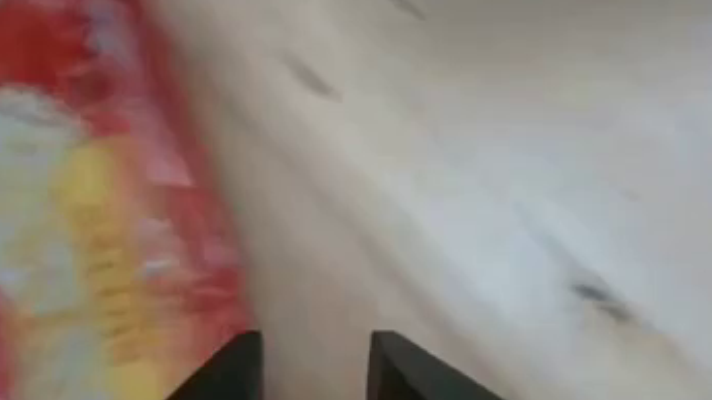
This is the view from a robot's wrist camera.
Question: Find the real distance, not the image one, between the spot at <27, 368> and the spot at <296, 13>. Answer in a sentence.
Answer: The actual distance between the spot at <27, 368> and the spot at <296, 13> is close to 97 mm.

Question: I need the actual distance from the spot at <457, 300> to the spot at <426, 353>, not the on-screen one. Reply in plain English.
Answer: Straight-line distance, the spot at <457, 300> to the spot at <426, 353>: 38 mm.

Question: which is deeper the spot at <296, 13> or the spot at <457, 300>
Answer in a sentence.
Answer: Of the spot at <296, 13> and the spot at <457, 300>, the one sitting further away is the spot at <296, 13>.

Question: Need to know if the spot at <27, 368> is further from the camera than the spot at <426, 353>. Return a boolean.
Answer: True

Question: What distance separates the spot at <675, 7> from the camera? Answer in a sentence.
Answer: The estimated depth of the spot at <675, 7> from the camera is 142 mm.

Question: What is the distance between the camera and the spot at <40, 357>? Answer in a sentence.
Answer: The distance from the camera to the spot at <40, 357> is 119 mm.

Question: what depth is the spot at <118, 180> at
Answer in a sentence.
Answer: The image puts the spot at <118, 180> at a depth of 129 mm.

